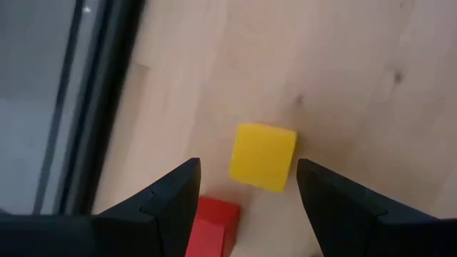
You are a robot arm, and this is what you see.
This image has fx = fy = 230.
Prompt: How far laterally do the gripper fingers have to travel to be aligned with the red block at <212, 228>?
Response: 20mm left.

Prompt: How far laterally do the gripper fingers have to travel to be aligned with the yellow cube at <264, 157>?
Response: 6mm right.

